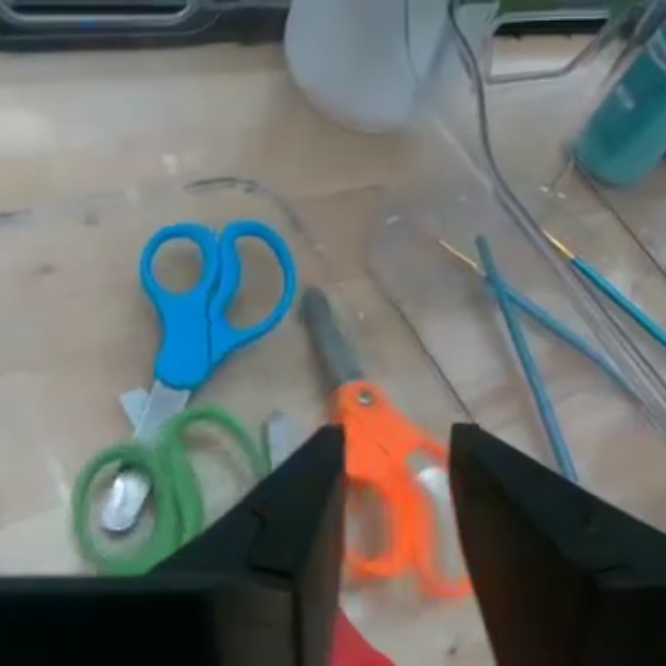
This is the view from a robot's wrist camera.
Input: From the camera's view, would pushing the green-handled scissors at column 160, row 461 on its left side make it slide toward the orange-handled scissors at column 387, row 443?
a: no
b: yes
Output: b
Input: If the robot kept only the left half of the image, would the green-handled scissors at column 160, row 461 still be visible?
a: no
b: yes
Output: b
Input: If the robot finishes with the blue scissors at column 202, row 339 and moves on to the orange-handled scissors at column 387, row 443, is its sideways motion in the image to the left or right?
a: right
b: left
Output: a
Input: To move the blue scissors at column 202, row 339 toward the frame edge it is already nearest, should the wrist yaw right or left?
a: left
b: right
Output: b
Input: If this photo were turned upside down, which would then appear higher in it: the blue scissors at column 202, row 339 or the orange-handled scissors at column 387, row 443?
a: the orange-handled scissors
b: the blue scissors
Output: a
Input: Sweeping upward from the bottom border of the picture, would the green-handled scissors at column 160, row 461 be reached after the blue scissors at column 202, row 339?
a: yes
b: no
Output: b
